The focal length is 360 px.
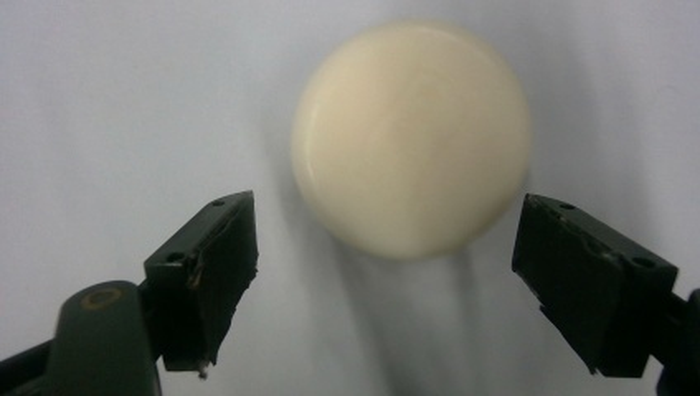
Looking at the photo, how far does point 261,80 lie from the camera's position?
0.419 feet

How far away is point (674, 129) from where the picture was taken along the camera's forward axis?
12.9 centimetres

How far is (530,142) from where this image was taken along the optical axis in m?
0.096

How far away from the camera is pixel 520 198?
0.432ft

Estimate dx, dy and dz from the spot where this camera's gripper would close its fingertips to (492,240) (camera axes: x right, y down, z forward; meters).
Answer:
(0.045, 0.009, 0.021)

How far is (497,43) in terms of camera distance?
126 mm

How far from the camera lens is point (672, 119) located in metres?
0.128

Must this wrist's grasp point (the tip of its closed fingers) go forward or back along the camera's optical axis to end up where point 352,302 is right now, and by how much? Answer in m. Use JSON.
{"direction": "forward", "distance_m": 0.024}

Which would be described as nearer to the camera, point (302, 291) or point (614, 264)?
point (614, 264)

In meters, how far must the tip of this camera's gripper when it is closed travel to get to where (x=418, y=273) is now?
0.036

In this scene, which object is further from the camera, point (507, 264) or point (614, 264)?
point (507, 264)

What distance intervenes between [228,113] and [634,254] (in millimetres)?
122

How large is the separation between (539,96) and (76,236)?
17.8 cm

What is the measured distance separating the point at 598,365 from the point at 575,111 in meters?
0.094

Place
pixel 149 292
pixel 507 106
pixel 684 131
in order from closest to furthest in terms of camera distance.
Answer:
pixel 149 292 < pixel 507 106 < pixel 684 131

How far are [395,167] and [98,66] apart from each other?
11.5cm

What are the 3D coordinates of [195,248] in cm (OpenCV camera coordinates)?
(-2.8, 0.9, 6.5)

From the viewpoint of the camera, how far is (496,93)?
9.2 centimetres

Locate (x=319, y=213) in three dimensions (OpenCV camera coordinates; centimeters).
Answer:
(-0.8, 0.4, 9.8)

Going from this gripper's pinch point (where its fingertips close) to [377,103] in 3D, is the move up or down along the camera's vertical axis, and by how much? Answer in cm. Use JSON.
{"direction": "up", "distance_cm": 3.1}

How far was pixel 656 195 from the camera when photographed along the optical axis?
131 millimetres

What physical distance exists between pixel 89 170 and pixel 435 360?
0.488 feet

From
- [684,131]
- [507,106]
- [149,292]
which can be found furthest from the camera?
[684,131]

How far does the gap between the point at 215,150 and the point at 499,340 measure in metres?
0.129

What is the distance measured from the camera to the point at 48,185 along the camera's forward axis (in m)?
0.132

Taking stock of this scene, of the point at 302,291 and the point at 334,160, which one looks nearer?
the point at 334,160

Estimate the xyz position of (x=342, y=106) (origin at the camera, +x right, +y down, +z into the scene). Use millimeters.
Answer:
(-2, -24, 94)
